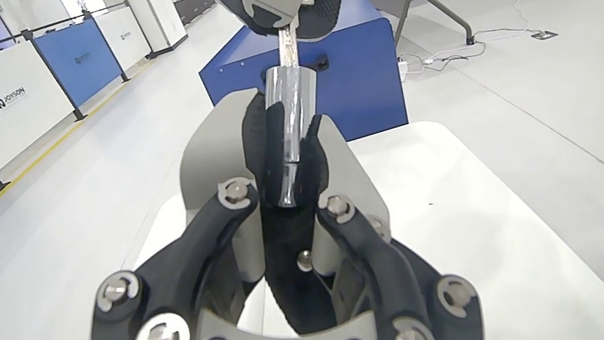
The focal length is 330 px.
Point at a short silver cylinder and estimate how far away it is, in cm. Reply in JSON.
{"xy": [290, 87], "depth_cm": 12.3}
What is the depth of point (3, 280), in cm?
166.6
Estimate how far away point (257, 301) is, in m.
0.402
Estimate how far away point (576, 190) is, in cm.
111.7
